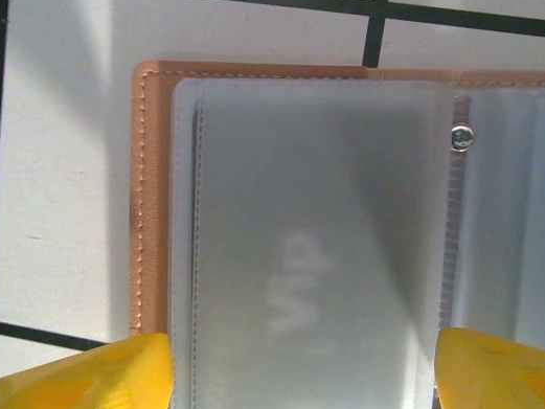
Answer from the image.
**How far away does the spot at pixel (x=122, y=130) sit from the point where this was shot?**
That's 11.2 cm.

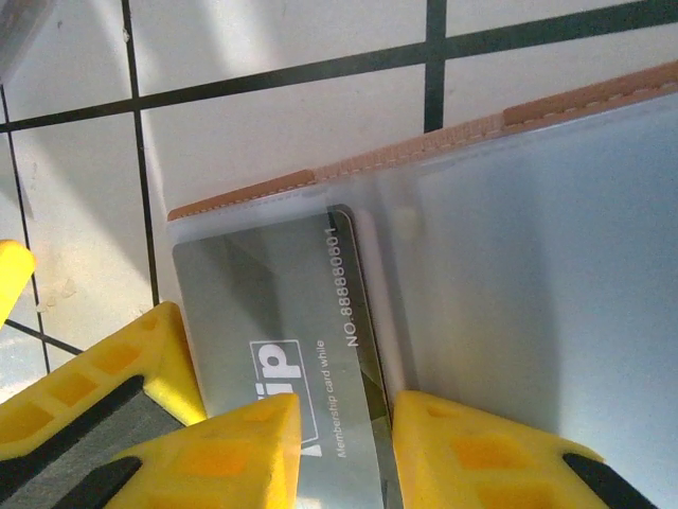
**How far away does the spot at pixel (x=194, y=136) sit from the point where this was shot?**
That's 12.1 cm.

